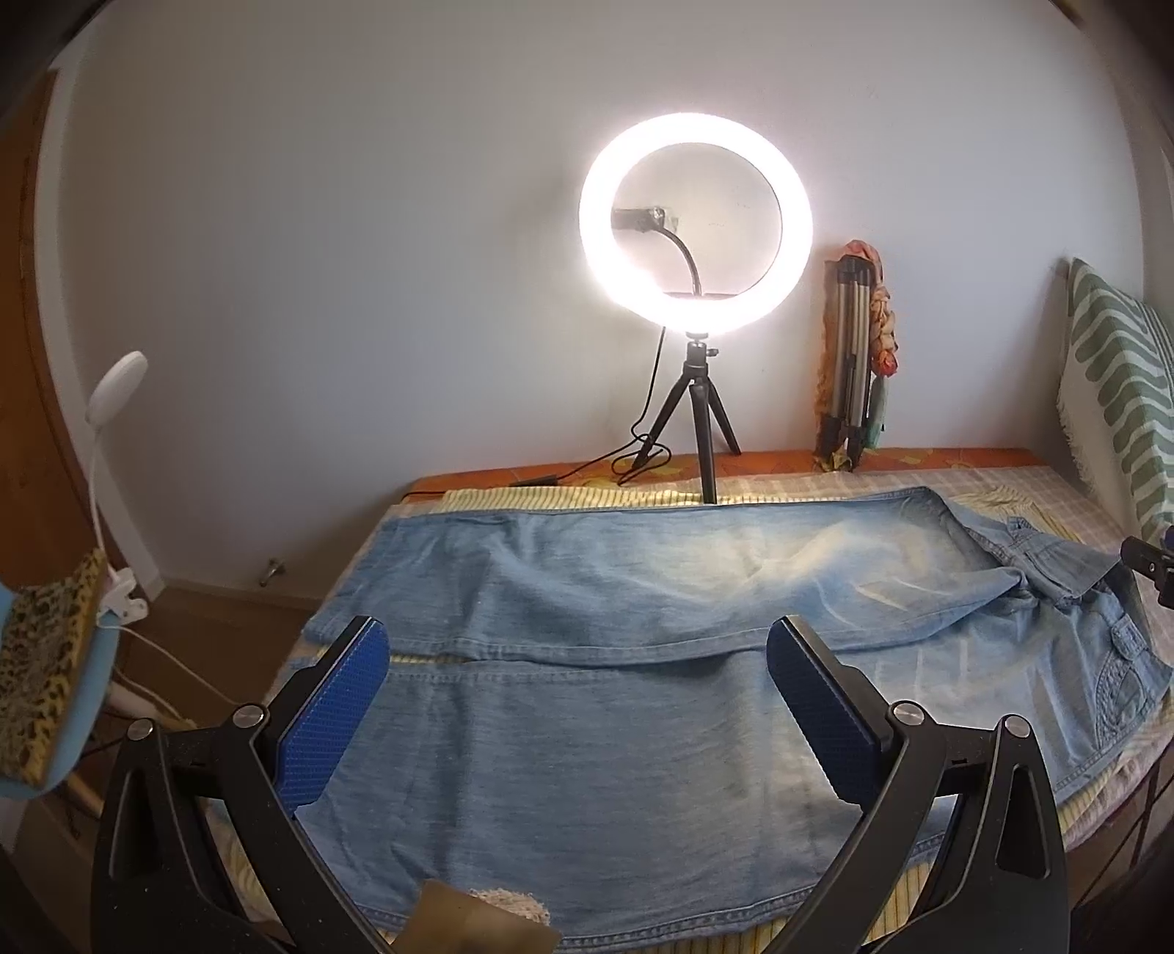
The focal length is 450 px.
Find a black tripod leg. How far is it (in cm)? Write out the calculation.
Position in the image: (698, 389)
Endpoints: (699, 380), (713, 503)
Size in pixels = √((713 − 699)² + (503 − 380)²) = 124 px
Real size ≈ 14.0 cm
Distance = focal length × real size / size in pixels = 450 × 14.0 / 124 = 50.8 cm
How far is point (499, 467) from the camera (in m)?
0.657
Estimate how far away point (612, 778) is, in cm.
23.6
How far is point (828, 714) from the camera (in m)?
0.072
